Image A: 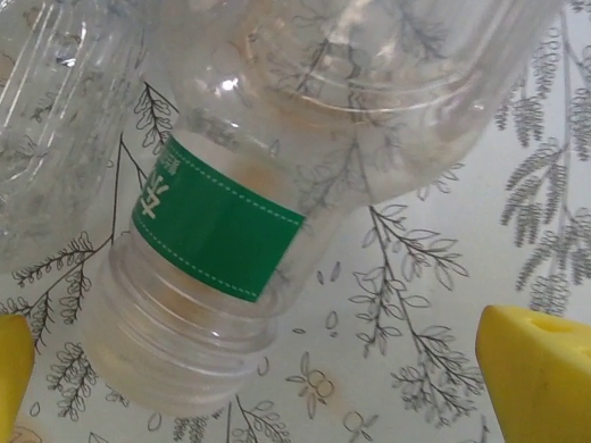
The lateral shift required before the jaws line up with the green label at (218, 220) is 0.6 centimeters to the left.
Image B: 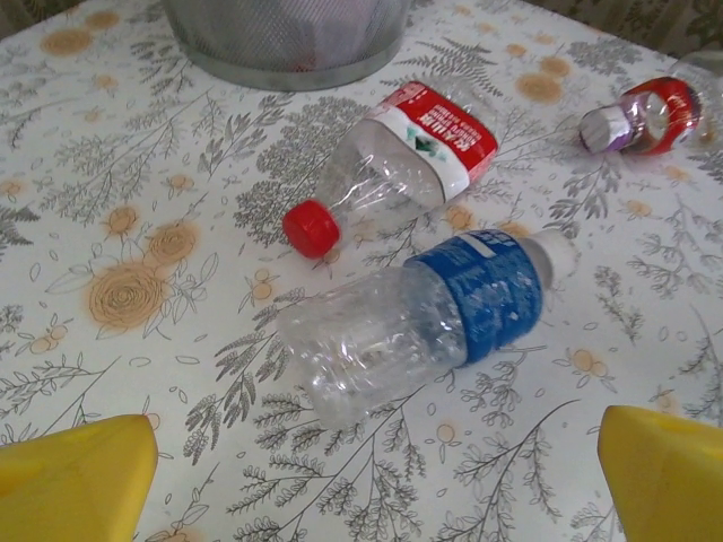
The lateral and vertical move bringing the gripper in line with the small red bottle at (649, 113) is 20.1 centimeters to the right and 3.8 centimeters up.
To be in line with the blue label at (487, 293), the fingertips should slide 5.2 centimeters to the right.
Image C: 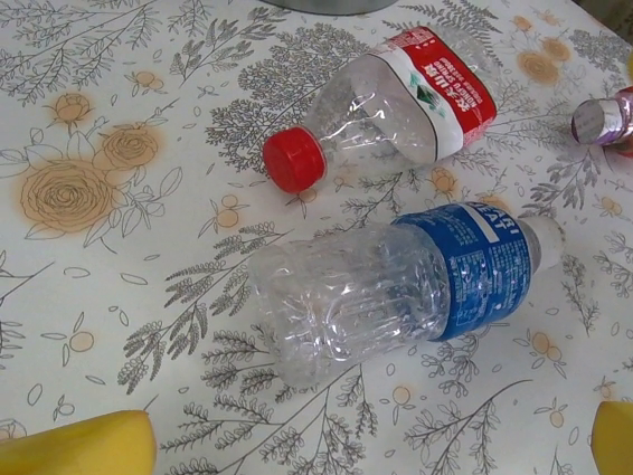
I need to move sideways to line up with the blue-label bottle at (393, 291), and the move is 1.0 centimeters to the right.
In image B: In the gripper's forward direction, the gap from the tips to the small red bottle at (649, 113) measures 26.0 centimeters.
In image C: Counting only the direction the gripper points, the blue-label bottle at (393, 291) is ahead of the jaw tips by 8.3 centimeters.
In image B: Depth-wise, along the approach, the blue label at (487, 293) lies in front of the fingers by 10.3 centimeters.
